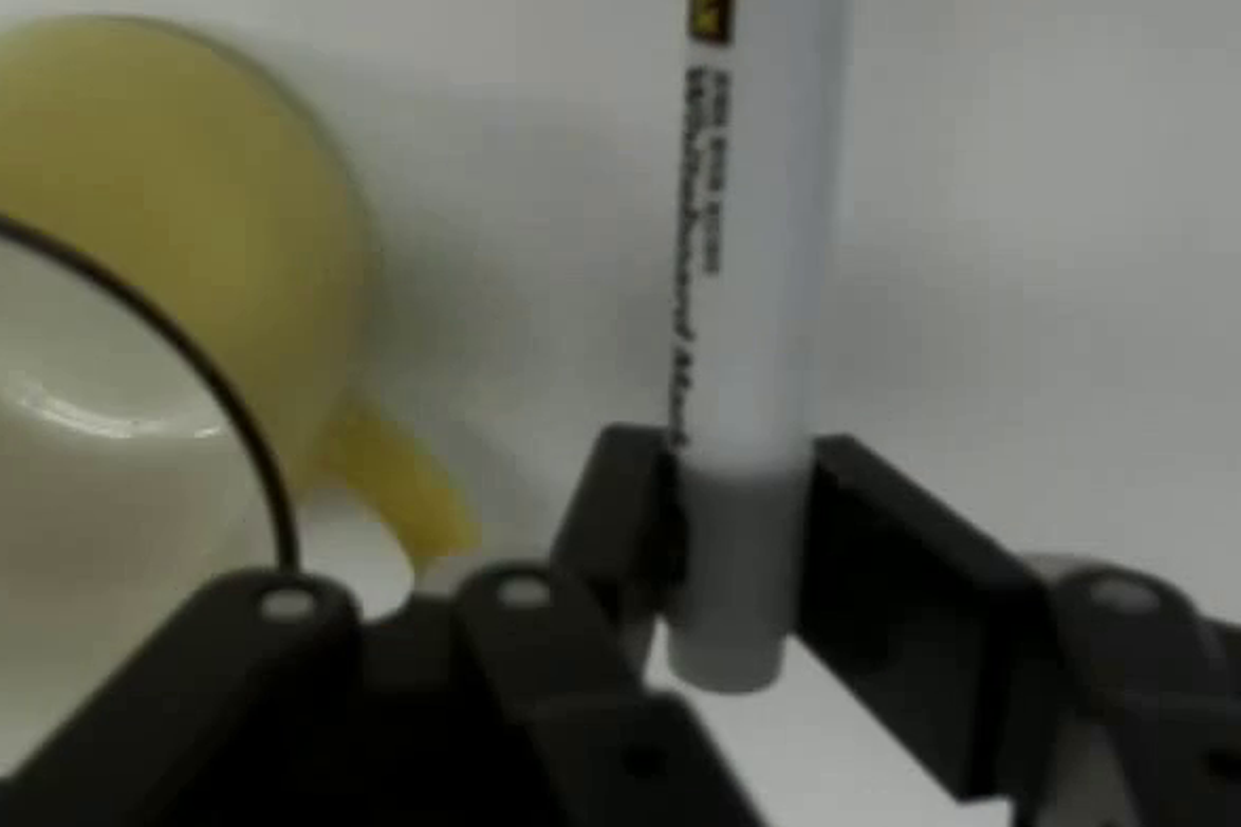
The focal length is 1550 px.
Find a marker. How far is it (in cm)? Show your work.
Pixel: (776, 104)
Opposite edges: (683, 121), (836, 135)
Apparent span = √((836 − 683)² + (135 − 121)²) = 154 px
Real span ≈ 1.4 cm
Depth = focal length × real span / apparent span = 1550 × 1.4 / 154 = 14.1 cm
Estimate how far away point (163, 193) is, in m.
0.202
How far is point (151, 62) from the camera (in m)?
0.236
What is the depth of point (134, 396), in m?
0.283
